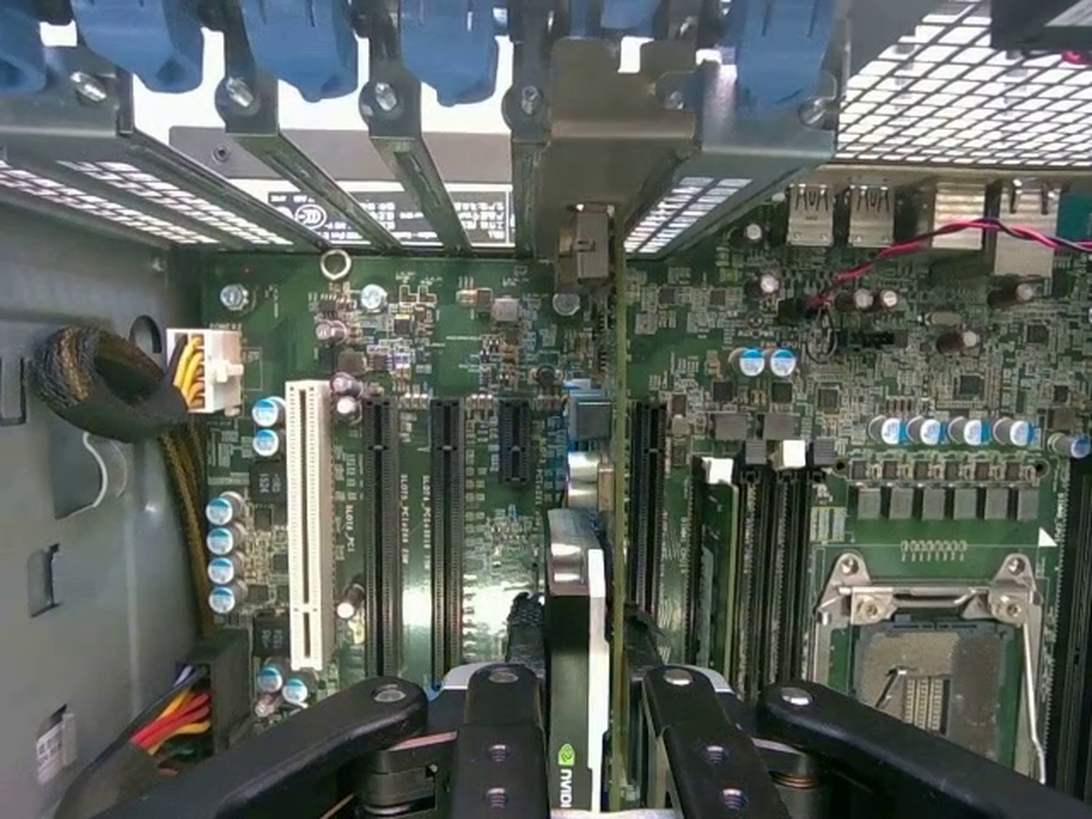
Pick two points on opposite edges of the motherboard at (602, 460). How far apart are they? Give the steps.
Physical span ~ 27.5 cm
Edge pixels: (209, 420), (1067, 508)
Apparent span = sqrt((1067 - 209)**2 + (508 - 420)**2) = 863 px
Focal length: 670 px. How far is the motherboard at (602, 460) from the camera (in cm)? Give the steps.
Distance = focal length * physical span / apparent span = 670 * 27.5 / 863 = 21.3 cm
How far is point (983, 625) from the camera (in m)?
0.218
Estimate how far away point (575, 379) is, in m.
0.208
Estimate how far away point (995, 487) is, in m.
0.215
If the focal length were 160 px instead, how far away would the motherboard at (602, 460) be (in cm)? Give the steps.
Distance = focal length * physical span / apparent span = 160 * 27.5 / 863 = 5.1 cm
